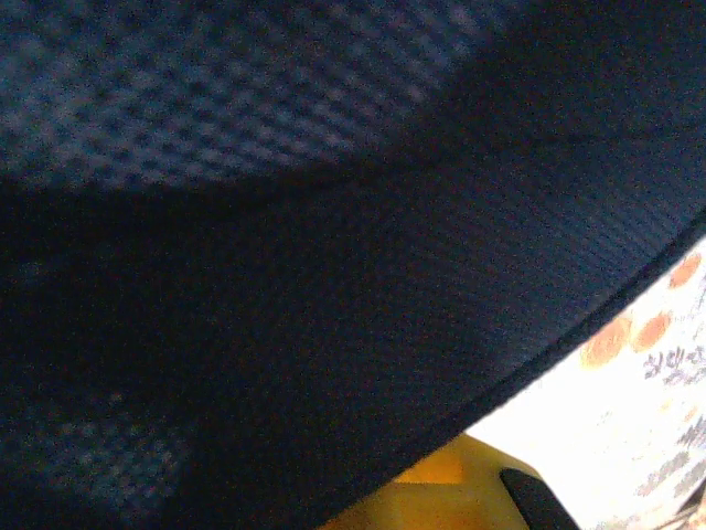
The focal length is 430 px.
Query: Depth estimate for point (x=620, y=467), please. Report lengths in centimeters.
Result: About 32.3 cm
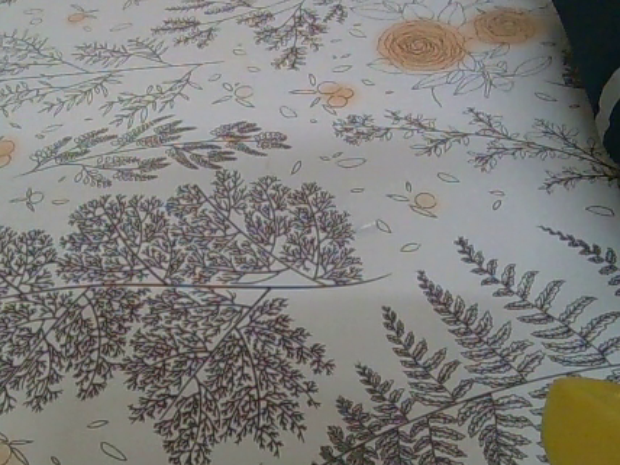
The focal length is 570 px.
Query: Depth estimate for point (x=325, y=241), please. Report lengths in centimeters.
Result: About 19.8 cm
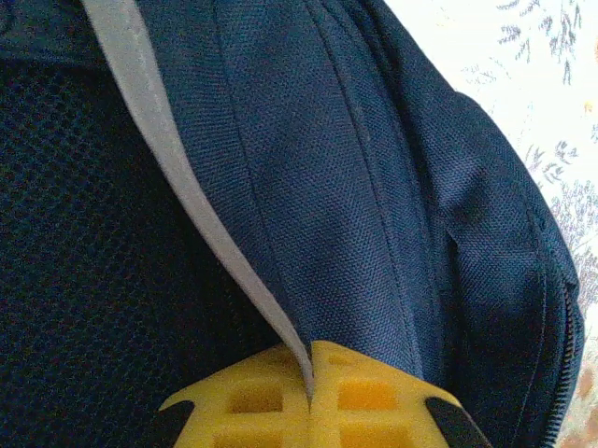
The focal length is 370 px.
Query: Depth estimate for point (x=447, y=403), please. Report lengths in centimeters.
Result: About 6.1 cm
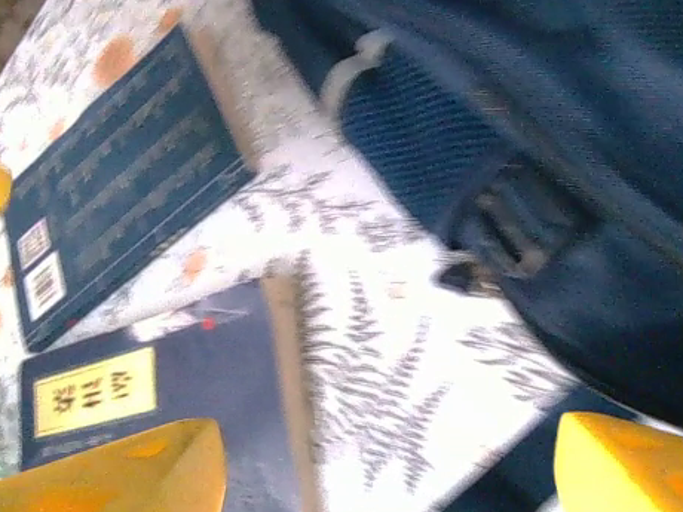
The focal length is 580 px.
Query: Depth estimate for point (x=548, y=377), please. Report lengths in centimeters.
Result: About 21.1 cm
